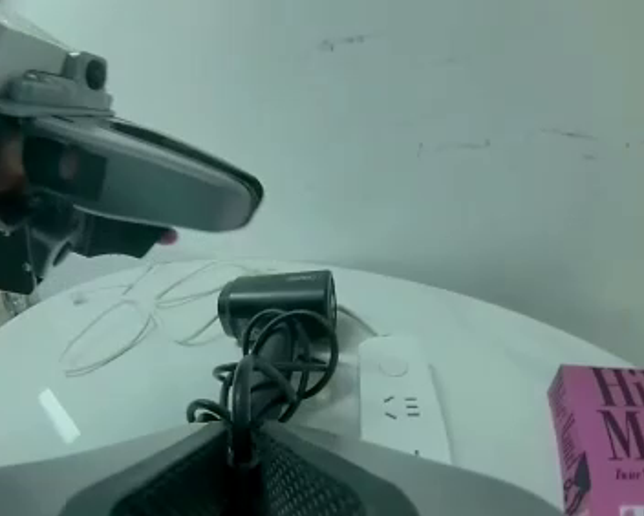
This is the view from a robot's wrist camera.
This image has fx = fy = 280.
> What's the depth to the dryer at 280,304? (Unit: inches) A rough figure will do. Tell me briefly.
10 inches.
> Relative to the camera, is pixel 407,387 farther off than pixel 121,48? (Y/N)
N.
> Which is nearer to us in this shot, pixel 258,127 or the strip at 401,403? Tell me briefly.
The strip at 401,403 is nearer.
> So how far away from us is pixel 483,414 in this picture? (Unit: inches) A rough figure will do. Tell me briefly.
7 inches or so.
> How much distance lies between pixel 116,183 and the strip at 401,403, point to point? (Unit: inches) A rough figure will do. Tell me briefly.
That's roughly 8 inches.
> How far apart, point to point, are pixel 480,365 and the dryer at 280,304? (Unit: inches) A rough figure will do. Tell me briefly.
It's about 8 inches.
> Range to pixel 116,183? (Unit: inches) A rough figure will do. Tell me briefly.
Pixel 116,183 sits about 3 inches away.
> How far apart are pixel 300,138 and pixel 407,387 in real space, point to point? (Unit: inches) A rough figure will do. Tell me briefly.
Roughly 14 inches.
